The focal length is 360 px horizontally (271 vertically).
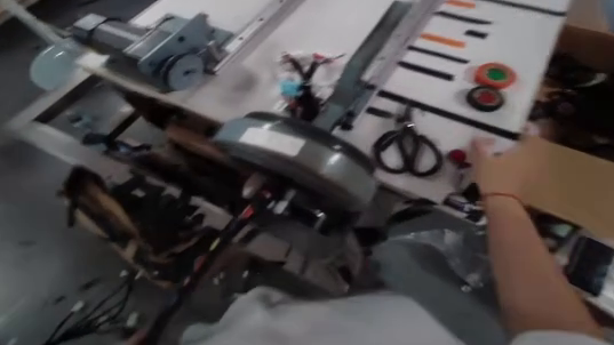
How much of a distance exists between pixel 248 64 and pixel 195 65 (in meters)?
0.112

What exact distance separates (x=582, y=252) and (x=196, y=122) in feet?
3.758

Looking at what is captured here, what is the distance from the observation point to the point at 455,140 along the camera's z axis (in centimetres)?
58.9

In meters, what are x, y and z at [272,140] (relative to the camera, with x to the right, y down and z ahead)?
(-0.039, -0.049, 0.403)

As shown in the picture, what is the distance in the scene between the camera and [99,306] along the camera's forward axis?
132.1 cm

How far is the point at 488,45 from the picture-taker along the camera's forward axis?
0.669 metres

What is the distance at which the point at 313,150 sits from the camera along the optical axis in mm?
403

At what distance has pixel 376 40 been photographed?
0.477 metres

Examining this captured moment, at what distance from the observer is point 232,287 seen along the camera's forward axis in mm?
1369

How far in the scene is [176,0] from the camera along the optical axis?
72.7 cm

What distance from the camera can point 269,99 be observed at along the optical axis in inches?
24.50

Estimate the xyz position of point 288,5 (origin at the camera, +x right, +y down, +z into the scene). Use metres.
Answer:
(-0.038, -0.474, 0.688)

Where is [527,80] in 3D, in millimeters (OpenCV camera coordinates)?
(401, -224, 645)

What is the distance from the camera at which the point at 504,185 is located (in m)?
0.532

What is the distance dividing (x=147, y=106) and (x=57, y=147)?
8.43 inches

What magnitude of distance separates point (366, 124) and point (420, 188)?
15.2 cm
